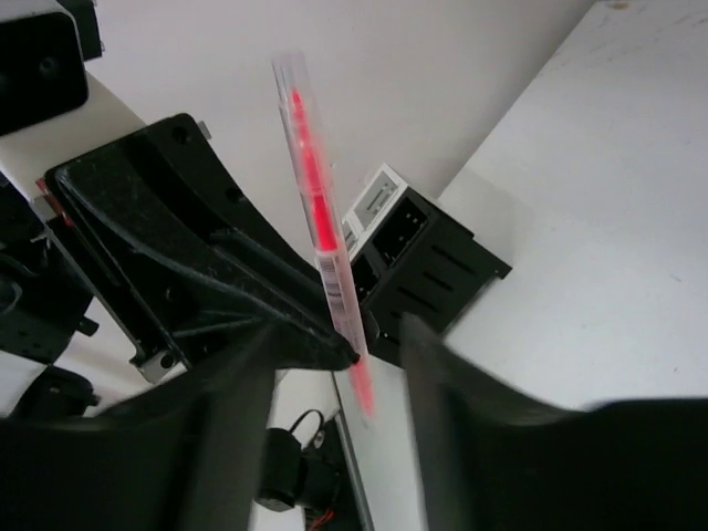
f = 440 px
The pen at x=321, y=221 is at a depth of 12.5 cm.
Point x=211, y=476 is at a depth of 7.9 cm.
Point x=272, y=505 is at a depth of 53.2 cm.
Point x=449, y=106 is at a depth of 70.6 cm.
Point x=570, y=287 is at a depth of 45.5 cm.
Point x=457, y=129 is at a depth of 72.6 cm.
